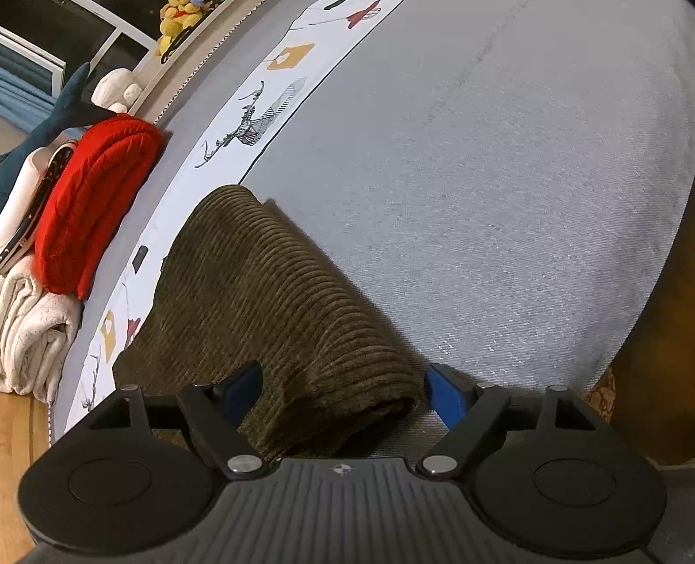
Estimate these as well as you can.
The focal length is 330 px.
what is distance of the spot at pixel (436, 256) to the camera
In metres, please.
Around 0.181 m.
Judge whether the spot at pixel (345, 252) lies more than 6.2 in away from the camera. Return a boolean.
true
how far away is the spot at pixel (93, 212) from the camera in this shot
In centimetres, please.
The camera is 70.7 cm from the spot at pixel (93, 212).
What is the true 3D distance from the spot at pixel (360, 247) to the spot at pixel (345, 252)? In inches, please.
That's roughly 0.4 in.
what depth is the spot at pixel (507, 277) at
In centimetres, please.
Depth: 15.2 cm.
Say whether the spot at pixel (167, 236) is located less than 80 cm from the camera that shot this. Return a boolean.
true
